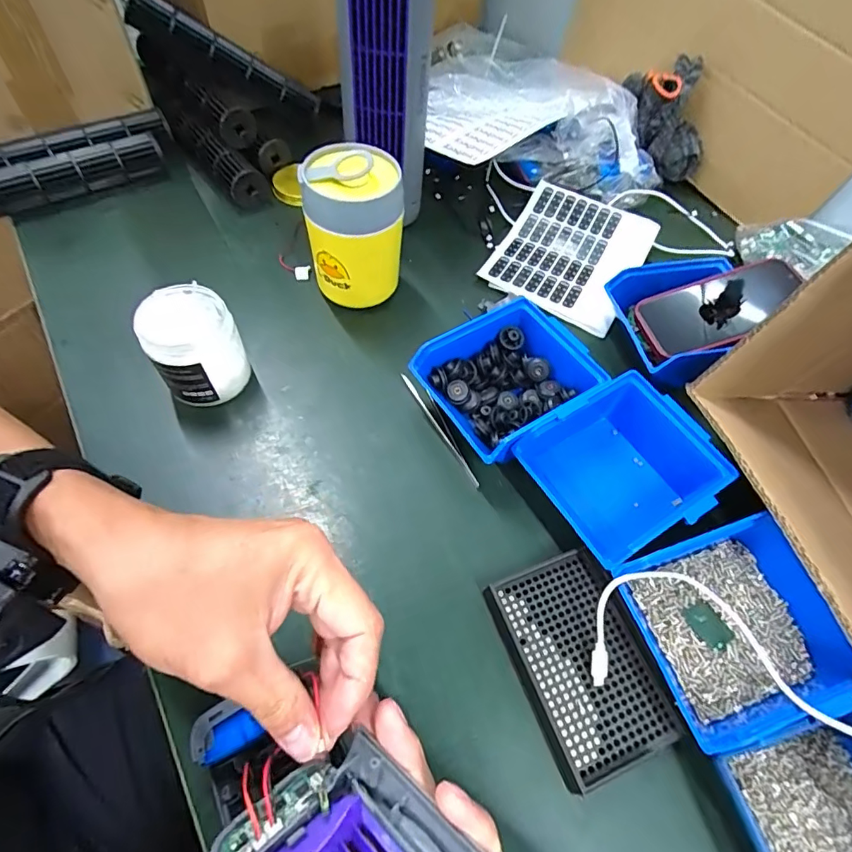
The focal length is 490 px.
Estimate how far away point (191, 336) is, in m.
0.394
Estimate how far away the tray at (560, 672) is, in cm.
34.5
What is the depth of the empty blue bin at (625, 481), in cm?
39.6
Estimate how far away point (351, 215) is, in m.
0.443
